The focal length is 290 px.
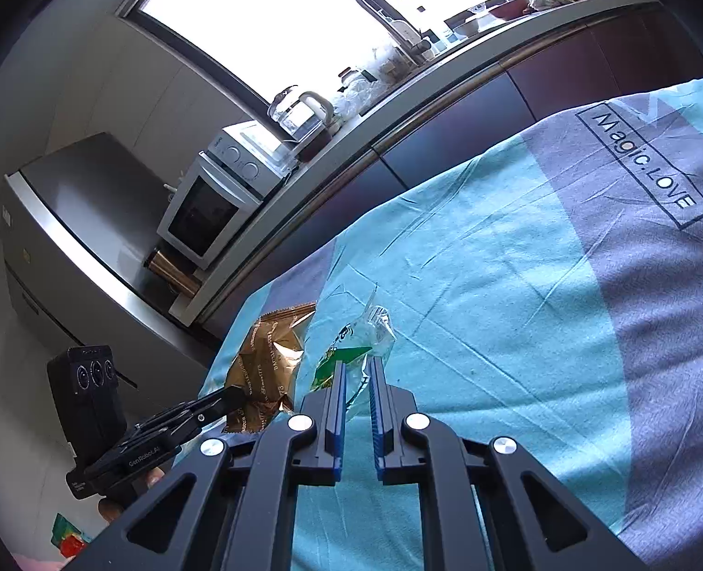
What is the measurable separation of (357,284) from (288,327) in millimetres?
93

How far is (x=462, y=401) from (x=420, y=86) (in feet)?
1.760

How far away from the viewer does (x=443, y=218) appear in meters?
0.240

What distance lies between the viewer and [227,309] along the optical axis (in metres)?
0.769

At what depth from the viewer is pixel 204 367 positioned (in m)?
0.794

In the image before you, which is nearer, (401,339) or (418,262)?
(401,339)

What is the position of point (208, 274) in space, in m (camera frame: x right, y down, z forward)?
(-0.449, -0.038, 0.813)

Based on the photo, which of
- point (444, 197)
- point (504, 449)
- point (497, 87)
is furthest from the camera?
point (497, 87)

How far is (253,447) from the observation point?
0.071 metres

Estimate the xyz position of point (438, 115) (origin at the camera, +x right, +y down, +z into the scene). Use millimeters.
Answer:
(168, -335, 464)

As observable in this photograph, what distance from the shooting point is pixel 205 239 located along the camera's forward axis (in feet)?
2.822

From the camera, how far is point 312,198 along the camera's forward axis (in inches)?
22.93

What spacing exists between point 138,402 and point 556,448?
1.520 metres

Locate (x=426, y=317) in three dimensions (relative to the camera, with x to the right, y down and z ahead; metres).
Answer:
(0.050, 0.021, 0.184)

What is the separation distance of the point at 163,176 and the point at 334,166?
102.7cm

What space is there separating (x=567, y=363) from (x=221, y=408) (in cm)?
21.8

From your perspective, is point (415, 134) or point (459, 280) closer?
point (459, 280)

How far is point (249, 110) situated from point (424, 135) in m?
0.857

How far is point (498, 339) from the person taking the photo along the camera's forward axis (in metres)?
0.133

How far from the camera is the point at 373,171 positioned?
543 millimetres

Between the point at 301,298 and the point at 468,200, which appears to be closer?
the point at 468,200

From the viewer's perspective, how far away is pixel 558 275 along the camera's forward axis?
125 millimetres

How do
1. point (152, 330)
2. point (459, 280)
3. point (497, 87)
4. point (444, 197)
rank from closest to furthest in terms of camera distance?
point (459, 280), point (444, 197), point (497, 87), point (152, 330)
